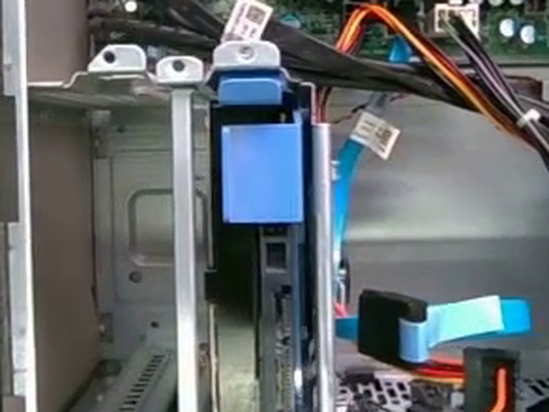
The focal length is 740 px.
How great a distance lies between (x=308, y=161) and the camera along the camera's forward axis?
0.681 ft

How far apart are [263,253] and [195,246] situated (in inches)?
0.73

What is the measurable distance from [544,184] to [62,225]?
0.731ft

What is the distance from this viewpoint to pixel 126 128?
35.1cm

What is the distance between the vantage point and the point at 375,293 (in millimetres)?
161

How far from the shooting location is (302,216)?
202 millimetres

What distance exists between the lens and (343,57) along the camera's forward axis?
0.265 m

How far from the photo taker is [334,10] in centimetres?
33.0

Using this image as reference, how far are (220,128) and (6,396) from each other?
0.287 ft

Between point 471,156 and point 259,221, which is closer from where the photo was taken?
point 259,221

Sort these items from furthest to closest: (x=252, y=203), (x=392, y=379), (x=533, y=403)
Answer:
(x=392, y=379) → (x=533, y=403) → (x=252, y=203)

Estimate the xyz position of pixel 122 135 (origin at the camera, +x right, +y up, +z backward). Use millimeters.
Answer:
(-72, 34, -352)

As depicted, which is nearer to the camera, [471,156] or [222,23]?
[222,23]

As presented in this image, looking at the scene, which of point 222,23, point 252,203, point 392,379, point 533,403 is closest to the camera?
point 252,203

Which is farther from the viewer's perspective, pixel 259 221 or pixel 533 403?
pixel 533 403

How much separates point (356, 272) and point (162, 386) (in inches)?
4.44

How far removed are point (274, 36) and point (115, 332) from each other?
17.0 centimetres

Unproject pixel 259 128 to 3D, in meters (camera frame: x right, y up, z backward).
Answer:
(-0.004, 0.021, -0.196)

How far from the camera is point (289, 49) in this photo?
0.871 ft

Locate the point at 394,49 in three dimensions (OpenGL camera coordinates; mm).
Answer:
(48, 63, -293)

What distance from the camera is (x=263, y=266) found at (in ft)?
0.673

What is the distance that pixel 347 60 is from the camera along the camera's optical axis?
0.874 feet

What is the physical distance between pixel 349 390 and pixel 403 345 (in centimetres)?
19.8
